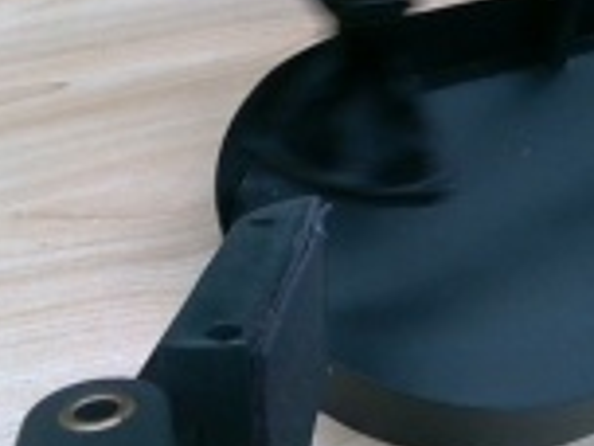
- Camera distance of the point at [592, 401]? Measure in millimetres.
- That's 205 mm.
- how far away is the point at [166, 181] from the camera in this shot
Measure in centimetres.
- Roughly 29 cm from the viewpoint.
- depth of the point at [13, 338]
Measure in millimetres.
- Estimated at 253 mm.
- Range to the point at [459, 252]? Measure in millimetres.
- The point at [459, 252] sits about 269 mm away.
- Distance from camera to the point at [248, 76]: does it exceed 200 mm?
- Yep
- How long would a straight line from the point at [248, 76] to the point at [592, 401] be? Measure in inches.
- Approximately 7 in.
